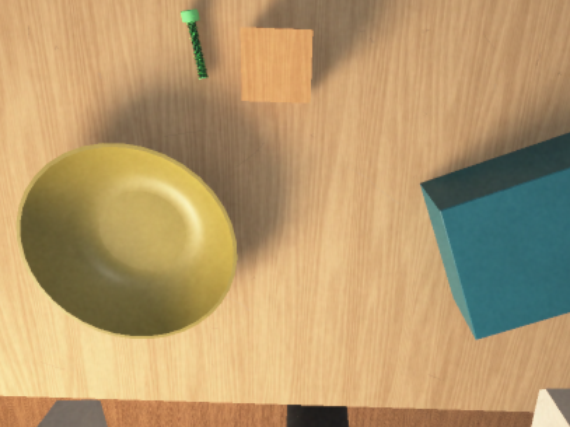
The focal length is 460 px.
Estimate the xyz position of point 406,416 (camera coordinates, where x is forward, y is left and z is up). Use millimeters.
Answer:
(1417, -382, -632)

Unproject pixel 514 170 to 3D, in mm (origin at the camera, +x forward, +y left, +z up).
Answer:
(335, -173, 33)

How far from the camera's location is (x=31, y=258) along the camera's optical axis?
1.259 ft

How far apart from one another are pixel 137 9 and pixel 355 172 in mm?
205

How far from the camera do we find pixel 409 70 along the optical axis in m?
0.35

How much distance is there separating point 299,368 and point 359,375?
0.06 meters

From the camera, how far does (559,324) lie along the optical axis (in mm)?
427

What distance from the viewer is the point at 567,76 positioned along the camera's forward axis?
0.34 meters

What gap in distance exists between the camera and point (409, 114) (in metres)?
0.36

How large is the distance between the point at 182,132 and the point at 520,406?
0.43 m

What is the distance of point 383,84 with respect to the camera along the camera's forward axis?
35.2 centimetres

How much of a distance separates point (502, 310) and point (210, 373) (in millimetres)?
281

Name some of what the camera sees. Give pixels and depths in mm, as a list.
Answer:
- box (541,230): 324 mm
- bowl (126,241): 409 mm
- cube (276,65): 306 mm
- bolt (193,35): 338 mm

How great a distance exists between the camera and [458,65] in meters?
0.34

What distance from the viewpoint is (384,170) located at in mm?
378
